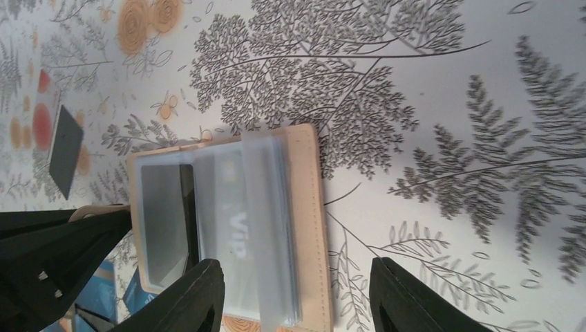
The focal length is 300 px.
Am I right that pixel <285, 281> is closer to the camera than pixel <181, 173>, or not? yes
how far away is pixel <324, 253> from pixel <489, 153>
Use millimetres. Roughly is fine. Tell me briefly. It comes to 83 mm.
Which is closest to the camera between pixel <324, 253> and pixel <520, 143>? Tell me briefly. Pixel <520, 143> is closest.
Which is the more faraway one, pixel <317, 243> or pixel <489, 153>? Tell me briefly. Pixel <317, 243> sits farther back.
What's the z-distance of pixel <142, 92> from the camera? Use millimetres. Roughly is fine. Tell me briefly. The depth is 223 mm.
I want to know how far pixel <285, 281> is from pixel <317, 243>. Use millimetres. Roughly is fine. Tell me briefly. Best guess: 25 mm.
